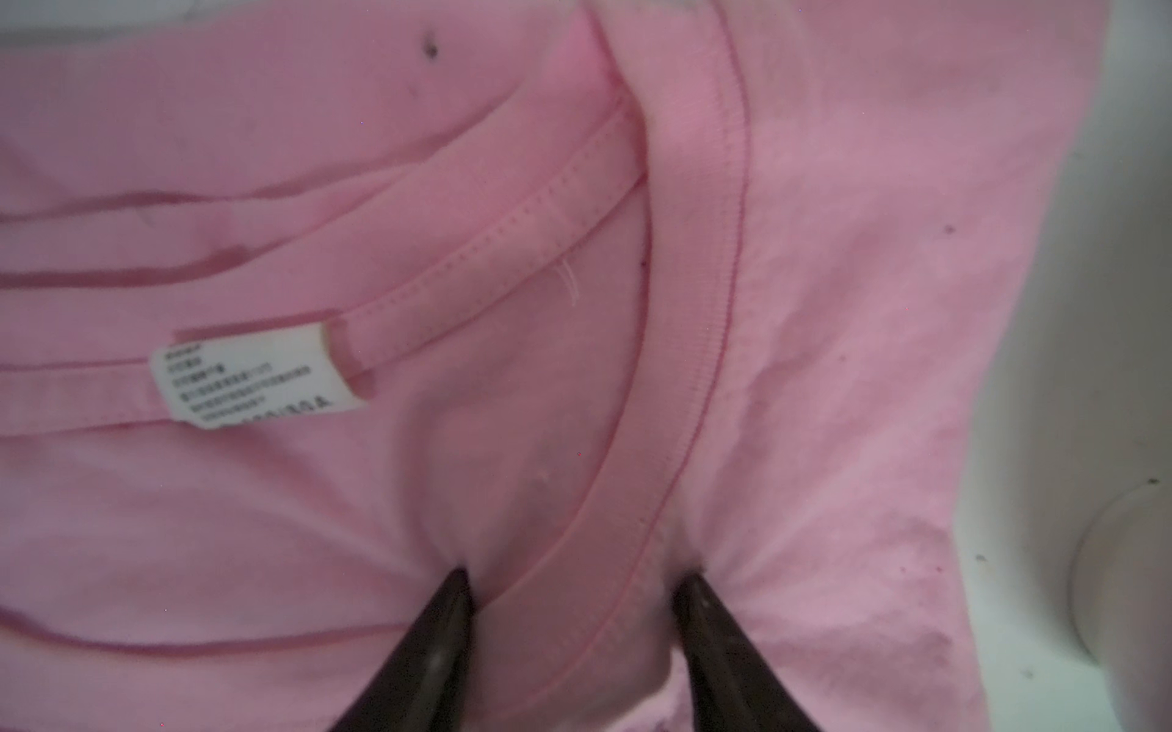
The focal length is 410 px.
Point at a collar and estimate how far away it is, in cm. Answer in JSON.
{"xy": [696, 318], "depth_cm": 8.0}
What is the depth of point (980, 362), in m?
0.087
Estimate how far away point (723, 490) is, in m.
0.085
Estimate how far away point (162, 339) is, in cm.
7.8
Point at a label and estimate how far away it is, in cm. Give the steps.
Position in the image: (254, 382)
Endpoints: (159, 392), (334, 366)
Size in pixels = √((334 - 159)² + (392 - 366)²) = 177 px
Actual size ≈ 3.3 cm
Distance from the camera = focal length · actual size / size in pixels = 410 · 3.3 / 177 = 7.6 cm
